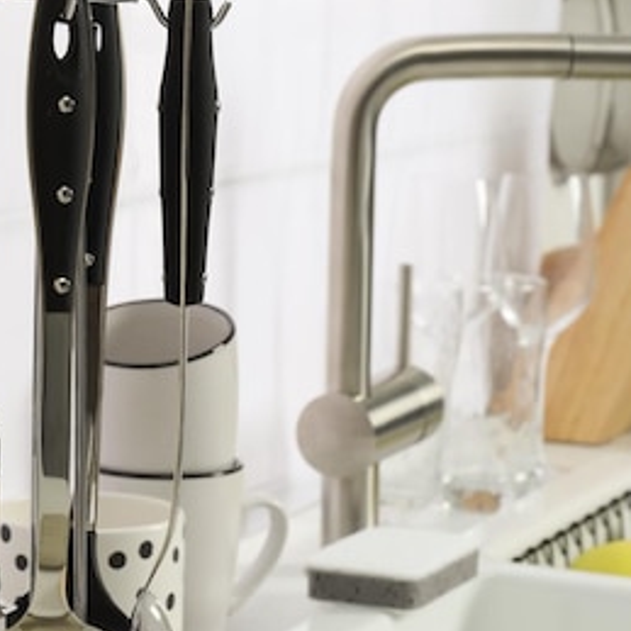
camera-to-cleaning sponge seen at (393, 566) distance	171cm
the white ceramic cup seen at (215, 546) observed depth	164cm
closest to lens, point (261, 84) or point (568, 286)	Point (261, 84)
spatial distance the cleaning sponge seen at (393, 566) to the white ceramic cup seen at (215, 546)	11cm
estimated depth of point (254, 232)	196cm
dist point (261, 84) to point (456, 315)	26cm
